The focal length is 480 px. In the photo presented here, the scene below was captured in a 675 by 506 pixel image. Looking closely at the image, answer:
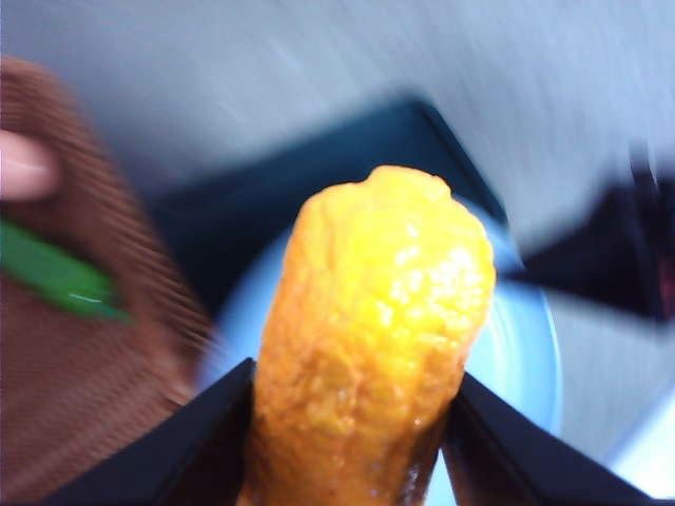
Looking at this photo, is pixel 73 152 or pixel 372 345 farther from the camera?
pixel 73 152

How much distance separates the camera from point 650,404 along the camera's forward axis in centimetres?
43.3

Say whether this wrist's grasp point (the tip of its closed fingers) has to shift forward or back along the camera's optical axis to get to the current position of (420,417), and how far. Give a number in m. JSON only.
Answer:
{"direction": "back", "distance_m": 0.040}

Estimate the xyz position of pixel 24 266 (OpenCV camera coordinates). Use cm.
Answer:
(-19.0, 0.7, 28.5)

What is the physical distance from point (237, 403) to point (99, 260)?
9.81 inches

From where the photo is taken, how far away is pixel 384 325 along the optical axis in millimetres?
80

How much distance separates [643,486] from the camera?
40.0 centimetres

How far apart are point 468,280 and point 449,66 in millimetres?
448

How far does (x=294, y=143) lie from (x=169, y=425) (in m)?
0.33

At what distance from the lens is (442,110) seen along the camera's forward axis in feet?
1.51

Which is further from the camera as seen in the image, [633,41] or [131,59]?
[633,41]

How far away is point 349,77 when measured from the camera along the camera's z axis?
1.446ft

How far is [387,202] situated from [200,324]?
0.721 ft

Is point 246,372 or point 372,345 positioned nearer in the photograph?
point 372,345

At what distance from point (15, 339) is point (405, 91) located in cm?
36.8

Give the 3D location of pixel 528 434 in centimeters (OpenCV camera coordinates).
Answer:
(3.1, 3.1, 8.2)

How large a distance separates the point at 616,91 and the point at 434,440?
58.2cm

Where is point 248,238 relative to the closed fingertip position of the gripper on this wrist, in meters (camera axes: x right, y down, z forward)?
(-0.074, -0.041, 0.237)

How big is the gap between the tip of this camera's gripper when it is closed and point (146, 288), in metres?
0.20

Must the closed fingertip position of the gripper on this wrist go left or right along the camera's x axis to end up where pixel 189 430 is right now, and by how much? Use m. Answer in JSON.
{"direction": "left", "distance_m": 0.029}

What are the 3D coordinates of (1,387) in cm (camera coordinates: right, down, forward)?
(-20.4, 7.9, 28.4)

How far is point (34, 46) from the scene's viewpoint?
364mm

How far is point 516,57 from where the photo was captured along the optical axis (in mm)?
515

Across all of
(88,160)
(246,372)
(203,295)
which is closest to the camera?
(246,372)

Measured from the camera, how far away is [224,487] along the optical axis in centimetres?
9.7

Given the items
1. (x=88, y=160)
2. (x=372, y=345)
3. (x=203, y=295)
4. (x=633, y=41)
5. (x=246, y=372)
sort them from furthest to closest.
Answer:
(x=633, y=41) → (x=203, y=295) → (x=88, y=160) → (x=246, y=372) → (x=372, y=345)

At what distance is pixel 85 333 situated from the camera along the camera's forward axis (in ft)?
1.00
